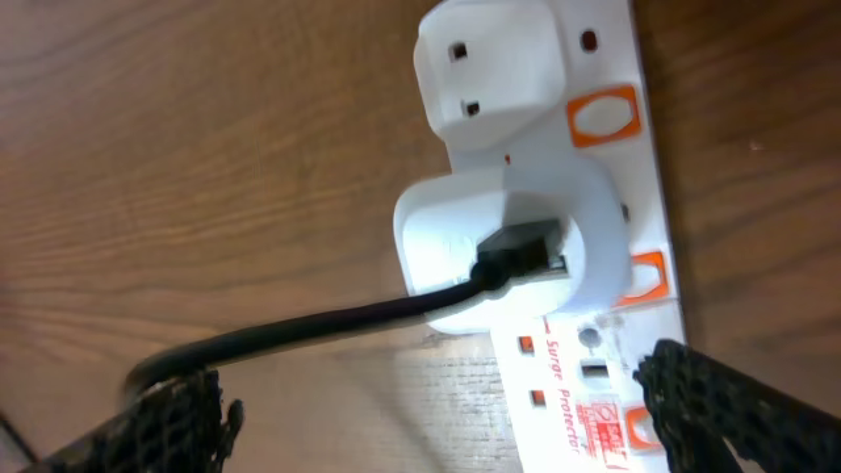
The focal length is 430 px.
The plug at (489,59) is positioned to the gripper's right.
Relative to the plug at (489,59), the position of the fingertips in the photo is lower.
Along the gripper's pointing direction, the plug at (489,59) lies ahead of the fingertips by 0.076 metres.
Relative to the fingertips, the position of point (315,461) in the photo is lower.
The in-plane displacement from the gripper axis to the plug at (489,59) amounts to 0.023 metres right and 0.065 metres up.
